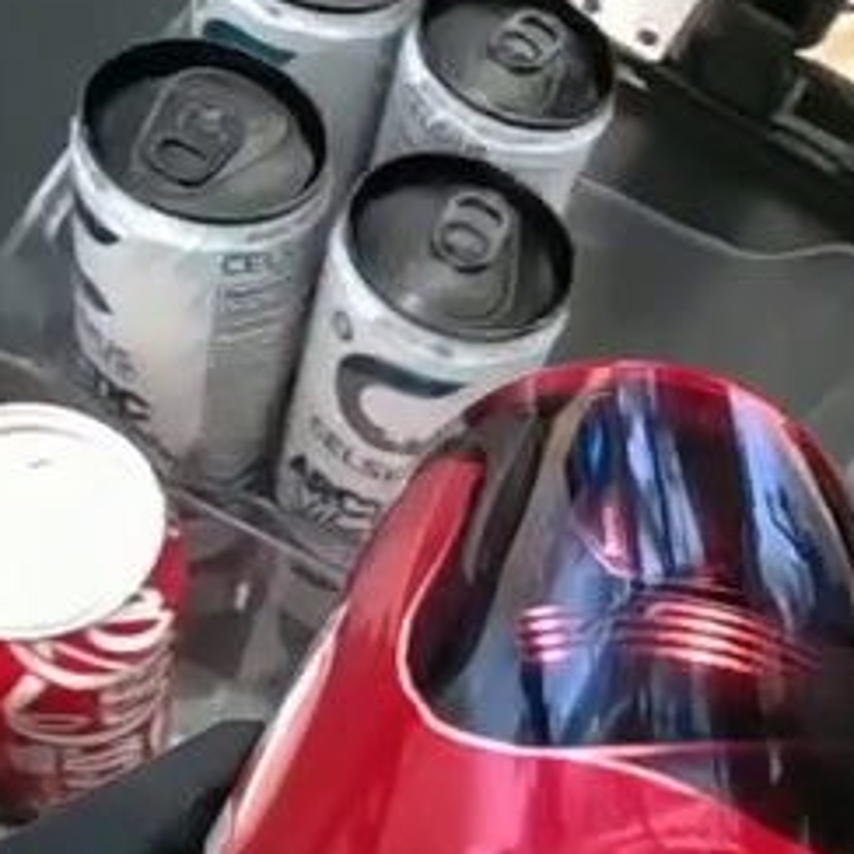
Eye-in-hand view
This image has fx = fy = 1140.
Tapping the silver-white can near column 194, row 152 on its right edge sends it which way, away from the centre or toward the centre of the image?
Away from the centre.
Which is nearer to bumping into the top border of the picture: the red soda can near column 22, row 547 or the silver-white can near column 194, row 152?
The silver-white can.
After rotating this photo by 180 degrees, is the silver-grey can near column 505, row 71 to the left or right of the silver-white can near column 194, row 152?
Left.
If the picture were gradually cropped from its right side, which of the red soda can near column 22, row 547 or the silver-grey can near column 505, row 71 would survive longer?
The red soda can.
